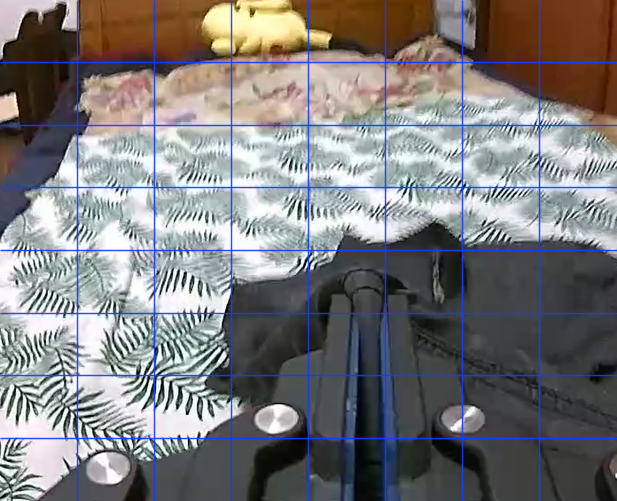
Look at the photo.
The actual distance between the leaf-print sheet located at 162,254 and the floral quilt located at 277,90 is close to 1.0 meters.
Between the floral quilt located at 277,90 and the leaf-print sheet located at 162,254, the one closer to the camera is the leaf-print sheet.
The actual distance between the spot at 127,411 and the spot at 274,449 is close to 0.5 meters.
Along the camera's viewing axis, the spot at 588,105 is 1.4 meters out.
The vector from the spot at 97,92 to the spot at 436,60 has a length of 1.2 meters.
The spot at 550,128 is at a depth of 1.1 meters.
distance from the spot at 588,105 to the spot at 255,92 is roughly 1.0 meters
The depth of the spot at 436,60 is 1.9 meters.
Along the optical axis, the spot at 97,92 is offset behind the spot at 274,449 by 1.6 meters.
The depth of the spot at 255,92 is 1.7 meters.
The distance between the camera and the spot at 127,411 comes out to 0.5 meters.
